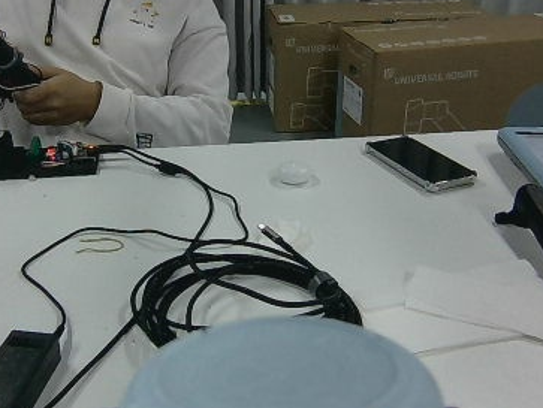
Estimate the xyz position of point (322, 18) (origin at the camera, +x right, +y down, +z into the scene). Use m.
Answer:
(0.207, -0.760, 2.832)

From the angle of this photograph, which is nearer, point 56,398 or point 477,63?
point 56,398

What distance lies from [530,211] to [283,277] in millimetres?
306

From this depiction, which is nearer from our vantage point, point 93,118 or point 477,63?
point 93,118

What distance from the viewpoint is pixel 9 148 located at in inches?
38.14

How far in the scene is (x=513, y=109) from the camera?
2649mm

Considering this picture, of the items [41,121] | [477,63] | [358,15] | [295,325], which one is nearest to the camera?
[295,325]

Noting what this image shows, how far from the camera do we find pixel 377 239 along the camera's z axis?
816 millimetres

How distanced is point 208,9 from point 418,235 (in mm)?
725

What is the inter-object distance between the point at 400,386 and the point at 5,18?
129.5 cm

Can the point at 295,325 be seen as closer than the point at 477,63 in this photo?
Yes

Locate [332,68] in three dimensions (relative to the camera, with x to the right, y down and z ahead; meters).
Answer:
(0.249, -0.556, 2.828)

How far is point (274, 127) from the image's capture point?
2968mm

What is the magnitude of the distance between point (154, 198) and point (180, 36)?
0.504 metres

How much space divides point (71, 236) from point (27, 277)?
0.294 feet

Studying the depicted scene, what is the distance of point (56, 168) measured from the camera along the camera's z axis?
96.5 cm

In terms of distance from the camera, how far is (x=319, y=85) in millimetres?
2862

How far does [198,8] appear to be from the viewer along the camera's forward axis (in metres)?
1.320

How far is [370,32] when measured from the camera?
263.7 centimetres

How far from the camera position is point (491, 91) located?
8.503 ft

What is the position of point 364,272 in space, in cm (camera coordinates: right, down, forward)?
(10.0, 7.4, 75.7)

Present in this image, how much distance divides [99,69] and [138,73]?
71 millimetres

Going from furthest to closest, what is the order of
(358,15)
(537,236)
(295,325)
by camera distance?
(358,15) → (537,236) → (295,325)
